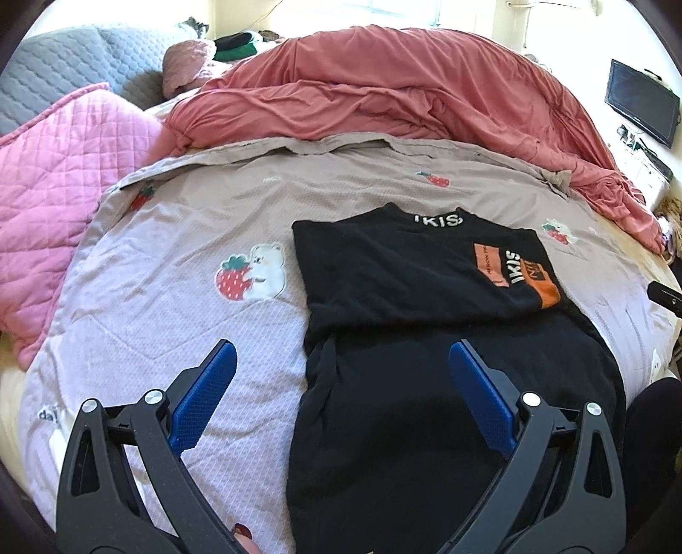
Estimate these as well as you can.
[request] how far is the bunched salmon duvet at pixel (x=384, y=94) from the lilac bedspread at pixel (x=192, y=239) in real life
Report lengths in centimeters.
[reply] around 54.3 cm
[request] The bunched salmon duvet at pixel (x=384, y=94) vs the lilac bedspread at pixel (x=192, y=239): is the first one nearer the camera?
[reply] no
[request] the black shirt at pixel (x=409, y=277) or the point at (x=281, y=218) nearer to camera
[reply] the black shirt at pixel (x=409, y=277)
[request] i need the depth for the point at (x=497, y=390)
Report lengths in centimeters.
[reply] around 7.0 cm
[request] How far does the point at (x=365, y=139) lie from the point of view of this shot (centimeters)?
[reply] around 52.3 cm
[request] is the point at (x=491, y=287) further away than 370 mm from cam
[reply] no
